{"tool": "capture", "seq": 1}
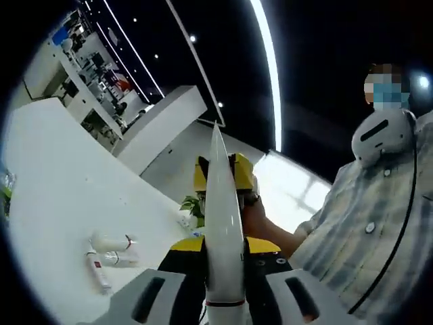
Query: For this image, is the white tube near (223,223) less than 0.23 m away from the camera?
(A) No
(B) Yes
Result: B
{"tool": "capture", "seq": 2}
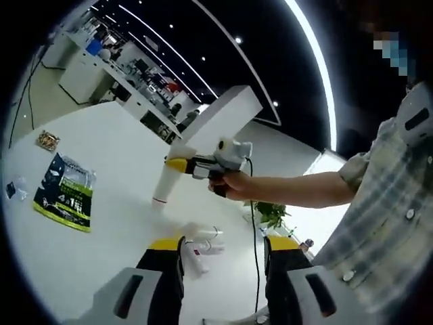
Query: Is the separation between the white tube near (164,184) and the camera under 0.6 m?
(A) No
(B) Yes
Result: B
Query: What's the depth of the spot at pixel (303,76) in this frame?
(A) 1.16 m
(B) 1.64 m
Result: B
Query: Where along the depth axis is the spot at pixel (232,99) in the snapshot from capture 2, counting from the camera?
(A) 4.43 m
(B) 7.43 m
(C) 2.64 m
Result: C
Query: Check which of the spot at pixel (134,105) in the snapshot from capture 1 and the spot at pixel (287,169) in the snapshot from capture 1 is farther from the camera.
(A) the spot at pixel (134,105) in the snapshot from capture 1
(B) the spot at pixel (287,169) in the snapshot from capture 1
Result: A
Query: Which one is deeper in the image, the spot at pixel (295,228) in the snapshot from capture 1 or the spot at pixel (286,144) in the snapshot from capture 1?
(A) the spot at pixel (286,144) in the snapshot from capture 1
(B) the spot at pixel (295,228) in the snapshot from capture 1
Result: A
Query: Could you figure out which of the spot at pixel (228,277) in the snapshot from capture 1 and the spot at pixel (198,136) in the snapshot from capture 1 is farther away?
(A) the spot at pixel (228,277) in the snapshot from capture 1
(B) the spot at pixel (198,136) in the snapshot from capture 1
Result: B
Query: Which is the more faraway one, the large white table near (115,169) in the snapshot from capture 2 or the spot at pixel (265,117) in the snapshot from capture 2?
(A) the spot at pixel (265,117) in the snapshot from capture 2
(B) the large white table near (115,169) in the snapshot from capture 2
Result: A
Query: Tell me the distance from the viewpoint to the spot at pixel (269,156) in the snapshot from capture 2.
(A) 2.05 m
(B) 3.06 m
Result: B
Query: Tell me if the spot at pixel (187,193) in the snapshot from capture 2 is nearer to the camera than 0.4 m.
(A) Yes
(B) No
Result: B
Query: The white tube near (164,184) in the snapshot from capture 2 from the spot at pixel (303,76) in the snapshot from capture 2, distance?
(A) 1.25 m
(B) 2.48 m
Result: B
